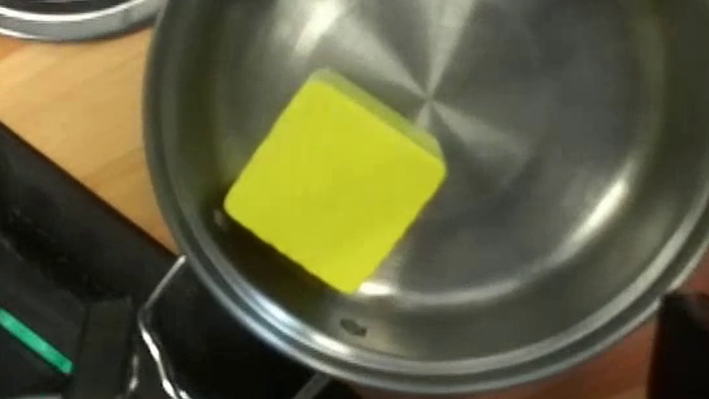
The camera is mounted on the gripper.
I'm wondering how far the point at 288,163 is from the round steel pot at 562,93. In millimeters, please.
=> about 61 millimetres
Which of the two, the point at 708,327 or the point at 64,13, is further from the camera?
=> the point at 64,13
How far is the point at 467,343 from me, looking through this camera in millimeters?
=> about 205 millimetres
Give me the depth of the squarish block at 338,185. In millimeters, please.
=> about 191 millimetres
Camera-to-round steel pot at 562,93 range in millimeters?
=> about 208 millimetres
